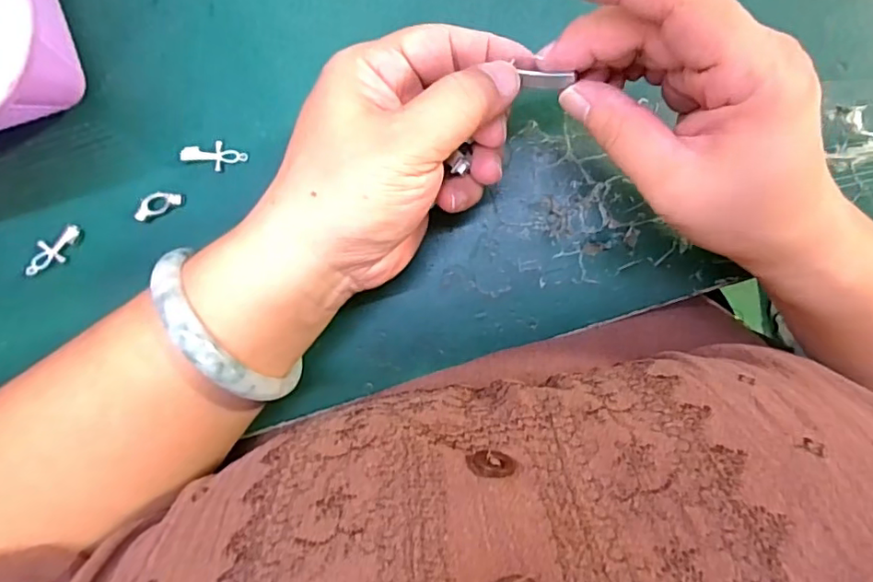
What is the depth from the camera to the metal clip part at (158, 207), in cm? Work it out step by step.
Edge pixels: (133, 217), (182, 194)
True size across the line of sight ≈ 2.4 cm
Apparent size = √((182 - 133)² + (217 - 194)²) = 54 px
Focal length ≈ 560 px
Depth = focal length × true size / apparent size = 560 × 2.4 / 54 = 24.9 cm
